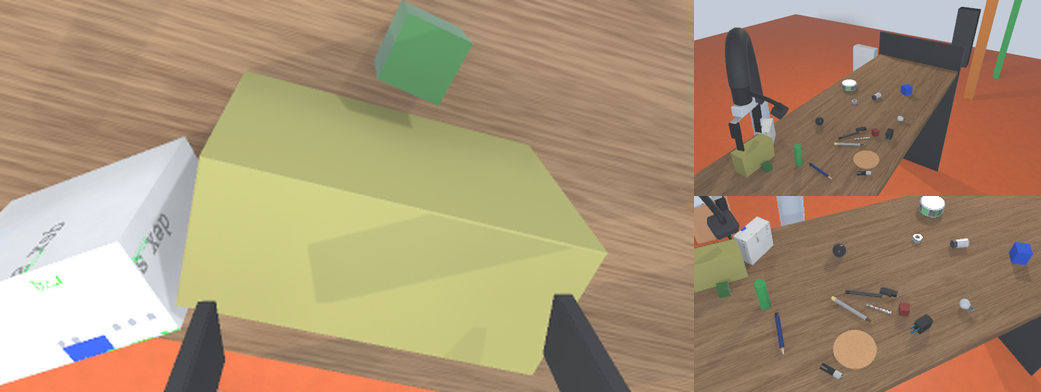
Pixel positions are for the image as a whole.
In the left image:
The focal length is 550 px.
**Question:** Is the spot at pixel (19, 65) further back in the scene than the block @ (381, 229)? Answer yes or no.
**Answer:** Yes

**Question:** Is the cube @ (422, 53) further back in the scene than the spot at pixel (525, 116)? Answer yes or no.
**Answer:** No

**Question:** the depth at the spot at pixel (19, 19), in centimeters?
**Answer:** 22 centimeters

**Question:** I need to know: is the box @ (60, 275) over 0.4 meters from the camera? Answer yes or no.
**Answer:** No

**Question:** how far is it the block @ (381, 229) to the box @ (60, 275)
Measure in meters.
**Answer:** 0.11 meters

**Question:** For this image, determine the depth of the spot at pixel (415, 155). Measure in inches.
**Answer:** 8 inches

